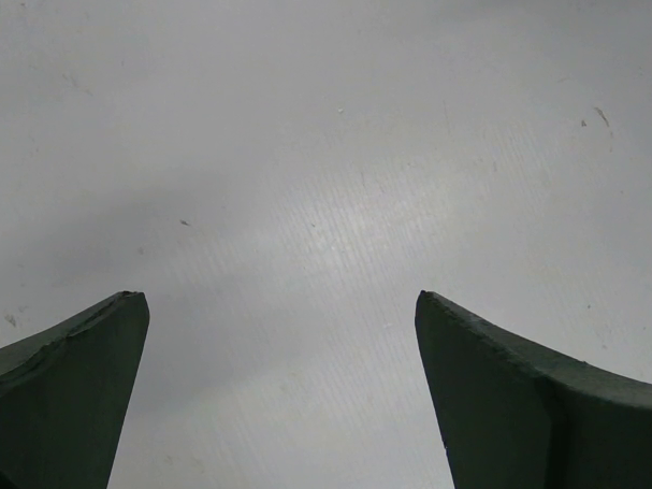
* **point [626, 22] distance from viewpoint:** 0.37 metres
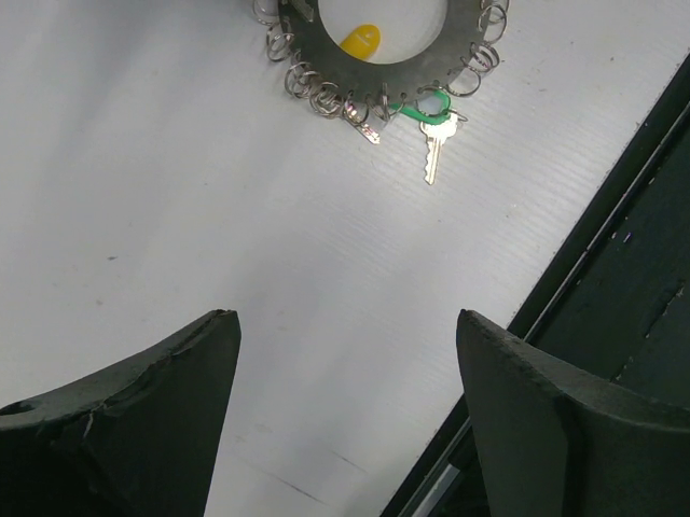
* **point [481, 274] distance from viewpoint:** 0.33 metres
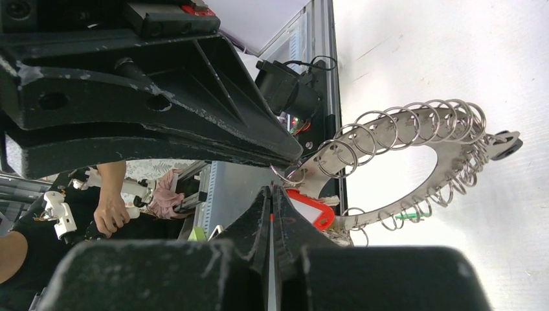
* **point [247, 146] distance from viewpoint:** 0.14 metres
